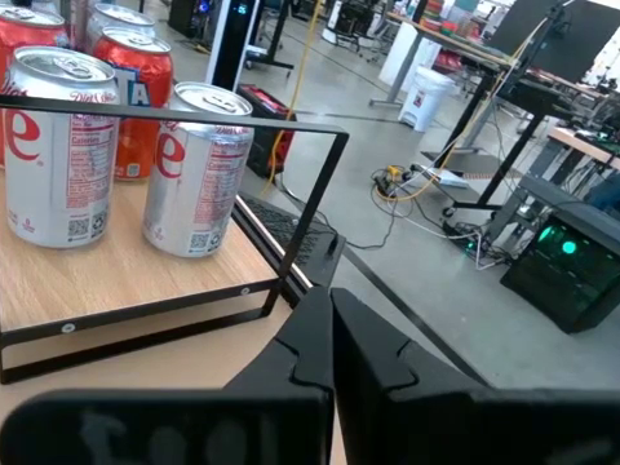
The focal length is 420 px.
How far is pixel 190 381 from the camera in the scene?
0.297m

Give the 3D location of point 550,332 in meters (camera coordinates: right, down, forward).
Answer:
(1.392, 0.580, 2.456)

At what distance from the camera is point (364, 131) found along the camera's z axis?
4356mm

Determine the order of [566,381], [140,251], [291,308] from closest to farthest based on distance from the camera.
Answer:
[140,251] → [291,308] → [566,381]

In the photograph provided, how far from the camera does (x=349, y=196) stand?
299.4 centimetres

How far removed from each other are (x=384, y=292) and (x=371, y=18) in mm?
4750

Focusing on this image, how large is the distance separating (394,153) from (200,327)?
400.9cm

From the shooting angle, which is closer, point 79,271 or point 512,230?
point 79,271

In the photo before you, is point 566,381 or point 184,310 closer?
point 184,310

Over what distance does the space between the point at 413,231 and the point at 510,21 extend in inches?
60.38

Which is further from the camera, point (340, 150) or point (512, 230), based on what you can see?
point (512, 230)

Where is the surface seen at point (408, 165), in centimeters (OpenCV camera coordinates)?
(91.8, -62.1, 393.4)

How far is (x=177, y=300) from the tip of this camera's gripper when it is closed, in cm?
21.4

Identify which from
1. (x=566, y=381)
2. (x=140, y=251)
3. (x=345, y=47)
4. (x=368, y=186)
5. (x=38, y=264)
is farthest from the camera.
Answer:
(x=345, y=47)

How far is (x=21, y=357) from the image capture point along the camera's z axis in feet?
0.862

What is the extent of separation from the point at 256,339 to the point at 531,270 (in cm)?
264.0

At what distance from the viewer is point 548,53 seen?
265.1 centimetres

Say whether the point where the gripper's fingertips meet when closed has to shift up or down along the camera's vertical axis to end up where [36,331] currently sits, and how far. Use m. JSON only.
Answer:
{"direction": "down", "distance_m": 0.040}

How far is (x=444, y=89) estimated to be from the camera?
177.46 inches

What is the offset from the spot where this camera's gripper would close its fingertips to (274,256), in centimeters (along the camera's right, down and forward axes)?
(-4.1, 0.5, 30.9)

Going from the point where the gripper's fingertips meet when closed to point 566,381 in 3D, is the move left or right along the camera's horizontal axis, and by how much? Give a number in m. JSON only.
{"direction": "right", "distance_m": 1.273}

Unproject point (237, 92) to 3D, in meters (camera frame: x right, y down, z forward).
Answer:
(-0.426, -0.814, 2.399)

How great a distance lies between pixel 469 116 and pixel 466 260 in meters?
1.098

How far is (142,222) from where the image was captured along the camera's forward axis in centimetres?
33.1

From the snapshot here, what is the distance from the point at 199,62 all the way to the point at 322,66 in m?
1.952

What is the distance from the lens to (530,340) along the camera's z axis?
230.5 cm

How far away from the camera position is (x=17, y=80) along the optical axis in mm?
227
